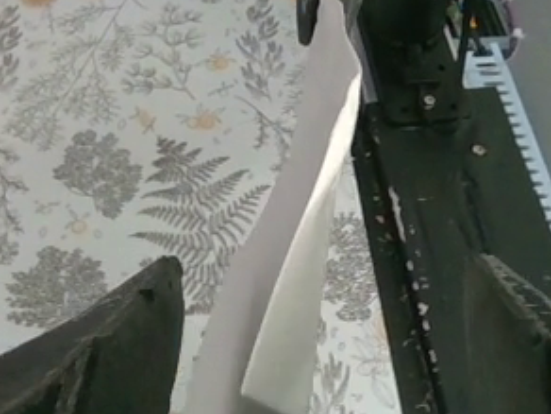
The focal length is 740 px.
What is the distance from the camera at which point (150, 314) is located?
11.7 cm

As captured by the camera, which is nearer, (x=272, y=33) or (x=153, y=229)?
(x=153, y=229)

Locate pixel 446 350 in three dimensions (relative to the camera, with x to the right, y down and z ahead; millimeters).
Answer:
(111, 93, 478)

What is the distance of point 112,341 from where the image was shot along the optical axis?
103 millimetres

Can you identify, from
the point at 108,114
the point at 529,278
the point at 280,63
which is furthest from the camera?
the point at 280,63

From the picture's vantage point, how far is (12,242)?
497 millimetres

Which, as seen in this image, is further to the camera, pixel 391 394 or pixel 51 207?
pixel 51 207

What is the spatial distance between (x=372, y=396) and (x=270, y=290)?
1.176 ft

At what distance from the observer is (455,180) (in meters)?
0.54

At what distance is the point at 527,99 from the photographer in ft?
1.94

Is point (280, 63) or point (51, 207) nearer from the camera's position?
point (51, 207)

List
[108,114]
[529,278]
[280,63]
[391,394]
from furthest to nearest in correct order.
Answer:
1. [280,63]
2. [108,114]
3. [529,278]
4. [391,394]

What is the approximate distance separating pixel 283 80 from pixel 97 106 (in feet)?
0.47

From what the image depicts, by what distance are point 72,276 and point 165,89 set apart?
0.536ft

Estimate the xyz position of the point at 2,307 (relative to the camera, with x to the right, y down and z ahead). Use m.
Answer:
(-0.169, 0.062, 0.474)

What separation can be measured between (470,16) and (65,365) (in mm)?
592

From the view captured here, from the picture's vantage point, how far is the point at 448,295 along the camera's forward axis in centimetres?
49.6

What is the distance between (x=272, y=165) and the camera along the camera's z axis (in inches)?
21.34

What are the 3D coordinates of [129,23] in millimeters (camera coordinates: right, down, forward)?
(-117, -148, 600)

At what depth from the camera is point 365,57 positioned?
1.957 ft

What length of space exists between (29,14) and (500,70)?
15.17 inches

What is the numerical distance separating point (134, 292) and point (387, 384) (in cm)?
36.6

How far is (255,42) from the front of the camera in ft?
1.97
